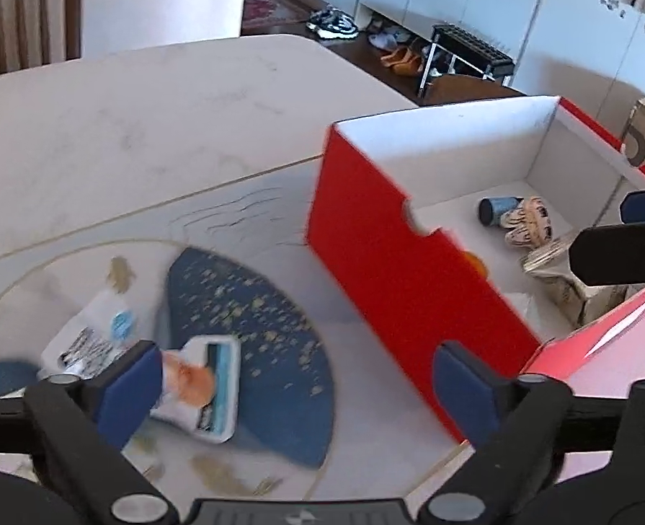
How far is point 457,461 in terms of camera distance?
0.299 metres

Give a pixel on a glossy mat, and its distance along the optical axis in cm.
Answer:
[248,317], 34.4 cm

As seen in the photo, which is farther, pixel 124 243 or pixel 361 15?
pixel 361 15

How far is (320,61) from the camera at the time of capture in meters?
0.629

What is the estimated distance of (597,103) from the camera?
166.6 centimetres

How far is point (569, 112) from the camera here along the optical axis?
44.7 cm

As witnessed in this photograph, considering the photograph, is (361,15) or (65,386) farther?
(361,15)

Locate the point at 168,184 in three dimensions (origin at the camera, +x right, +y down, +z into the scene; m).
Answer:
(-0.122, -0.061, 0.417)

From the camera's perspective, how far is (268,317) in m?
0.347

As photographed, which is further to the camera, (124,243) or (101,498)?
(124,243)

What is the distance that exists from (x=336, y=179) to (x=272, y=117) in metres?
0.195

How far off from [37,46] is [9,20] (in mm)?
88

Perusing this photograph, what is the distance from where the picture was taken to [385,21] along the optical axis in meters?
2.336

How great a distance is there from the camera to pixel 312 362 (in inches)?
13.01

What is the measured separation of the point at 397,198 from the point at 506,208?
180mm

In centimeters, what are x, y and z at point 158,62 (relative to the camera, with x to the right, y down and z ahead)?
(-18.1, -22.0, 55.2)

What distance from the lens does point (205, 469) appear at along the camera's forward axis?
26.8 centimetres

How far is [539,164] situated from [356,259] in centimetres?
25.1

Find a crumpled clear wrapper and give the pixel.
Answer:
(565, 278)
